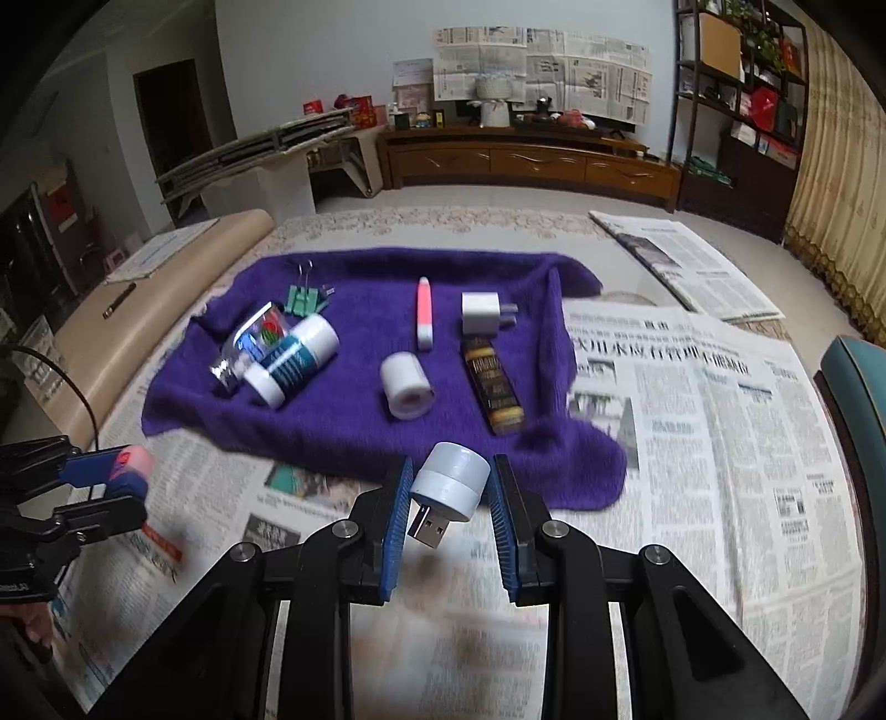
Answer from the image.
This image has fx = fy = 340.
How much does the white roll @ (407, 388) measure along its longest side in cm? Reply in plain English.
I'd guess 4.3 centimetres.
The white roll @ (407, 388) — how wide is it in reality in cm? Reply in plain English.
2.7 centimetres, roughly.
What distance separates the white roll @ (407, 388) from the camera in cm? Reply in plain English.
Around 20.0 centimetres.
